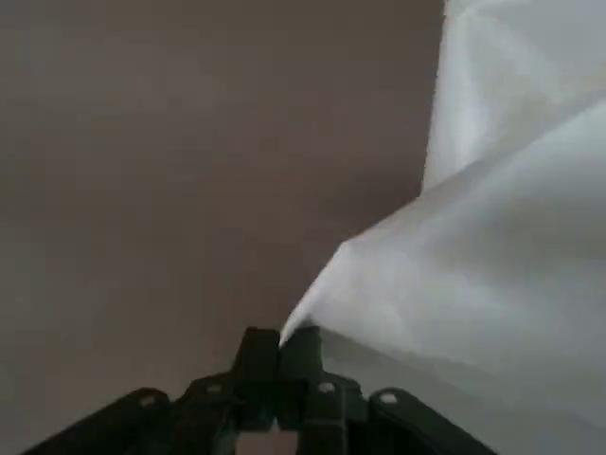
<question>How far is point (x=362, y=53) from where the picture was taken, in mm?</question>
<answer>Depth: 177 millimetres.</answer>
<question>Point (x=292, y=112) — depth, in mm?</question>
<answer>Somewhere near 200 millimetres.</answer>
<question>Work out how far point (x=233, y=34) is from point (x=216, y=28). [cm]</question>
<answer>The distance is about 1.4 centimetres.</answer>
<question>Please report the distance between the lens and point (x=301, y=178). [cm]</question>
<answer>20.1 centimetres.</answer>
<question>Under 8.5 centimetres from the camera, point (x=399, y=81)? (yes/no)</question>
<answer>No</answer>
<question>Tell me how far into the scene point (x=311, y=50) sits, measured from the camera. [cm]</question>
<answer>19.0 centimetres.</answer>
